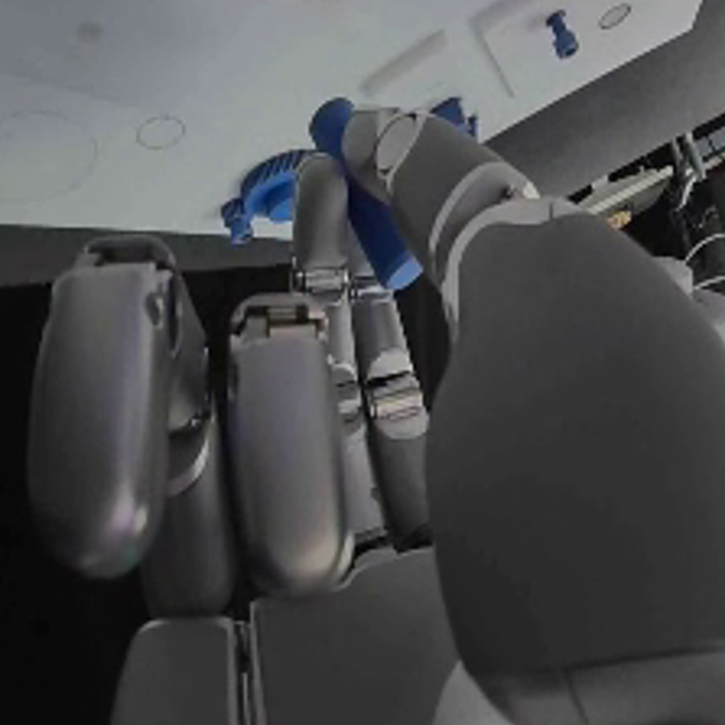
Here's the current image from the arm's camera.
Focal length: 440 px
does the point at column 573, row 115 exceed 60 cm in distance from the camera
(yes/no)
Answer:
No
